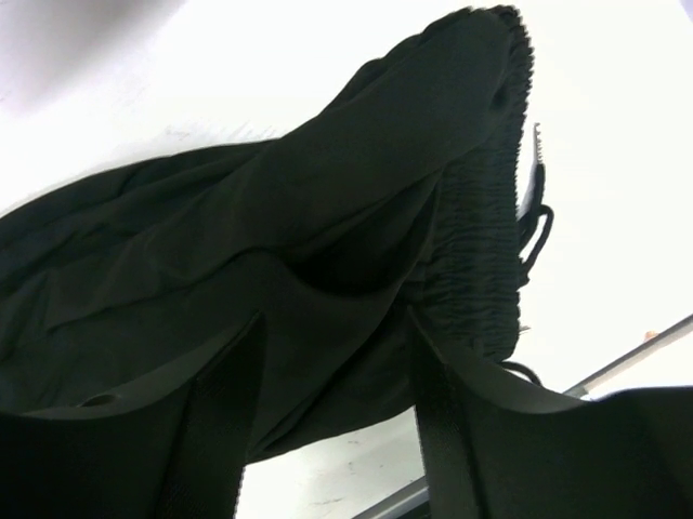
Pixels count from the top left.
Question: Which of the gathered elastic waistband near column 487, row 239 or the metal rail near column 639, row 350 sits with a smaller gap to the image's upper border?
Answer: The gathered elastic waistband.

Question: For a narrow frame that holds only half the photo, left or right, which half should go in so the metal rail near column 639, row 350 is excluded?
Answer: Left.

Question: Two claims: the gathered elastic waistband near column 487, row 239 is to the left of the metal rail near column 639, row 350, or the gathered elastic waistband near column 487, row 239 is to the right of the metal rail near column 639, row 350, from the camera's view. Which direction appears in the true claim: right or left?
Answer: Left.

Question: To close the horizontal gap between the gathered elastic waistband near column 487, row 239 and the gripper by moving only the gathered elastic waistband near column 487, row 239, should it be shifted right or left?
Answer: Left.

